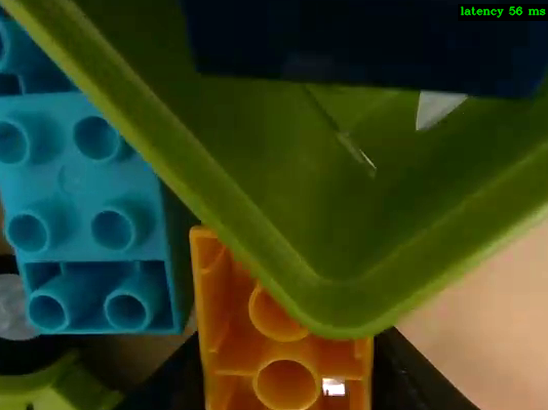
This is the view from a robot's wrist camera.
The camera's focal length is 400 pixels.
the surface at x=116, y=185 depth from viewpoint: 7.4 cm
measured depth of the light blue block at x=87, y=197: 7.5 cm
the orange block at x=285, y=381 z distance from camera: 7.4 cm
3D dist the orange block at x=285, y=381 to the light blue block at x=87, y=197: 5.0 cm
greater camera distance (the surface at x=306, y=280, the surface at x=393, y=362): The surface at x=393, y=362
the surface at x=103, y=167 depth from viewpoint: 7.3 cm
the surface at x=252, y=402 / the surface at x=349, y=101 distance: 6.3 cm
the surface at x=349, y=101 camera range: 7.9 cm
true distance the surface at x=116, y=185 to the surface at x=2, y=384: 4.8 cm
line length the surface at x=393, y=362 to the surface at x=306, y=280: 3.4 cm
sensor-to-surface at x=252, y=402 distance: 8.0 cm
